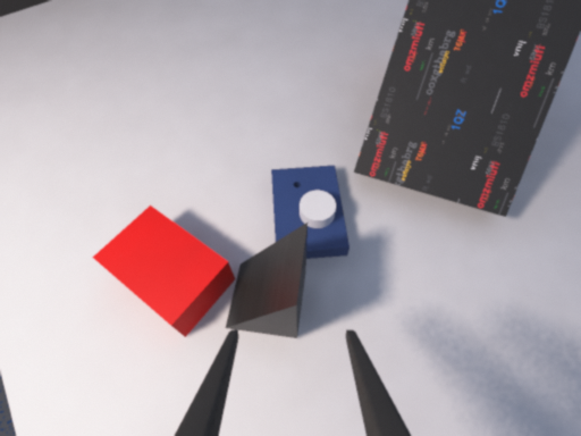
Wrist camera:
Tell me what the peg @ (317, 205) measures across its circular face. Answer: around 30 mm
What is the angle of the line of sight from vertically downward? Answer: around 31°
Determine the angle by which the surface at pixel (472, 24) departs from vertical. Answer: around 51°
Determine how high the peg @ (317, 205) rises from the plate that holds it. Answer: around 13 mm
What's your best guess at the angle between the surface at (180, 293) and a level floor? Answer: around 0°
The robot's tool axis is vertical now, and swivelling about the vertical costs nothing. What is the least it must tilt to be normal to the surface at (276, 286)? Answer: around 56°
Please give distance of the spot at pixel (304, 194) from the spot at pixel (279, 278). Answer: around 95 mm
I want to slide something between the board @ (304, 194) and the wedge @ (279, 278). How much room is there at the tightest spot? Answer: around 7 mm
